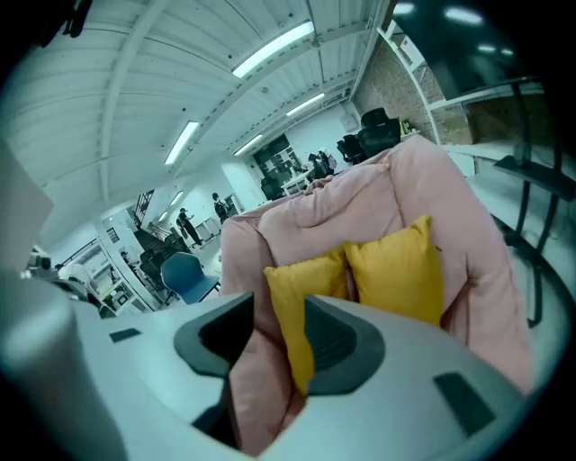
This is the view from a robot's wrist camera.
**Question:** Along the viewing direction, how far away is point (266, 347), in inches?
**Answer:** Approximately 11.0in.

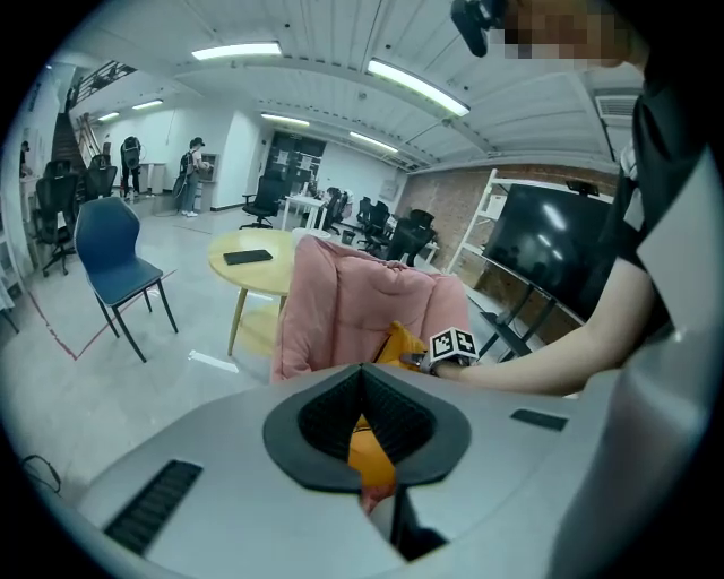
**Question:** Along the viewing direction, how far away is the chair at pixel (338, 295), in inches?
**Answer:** Approximately 19.7in.

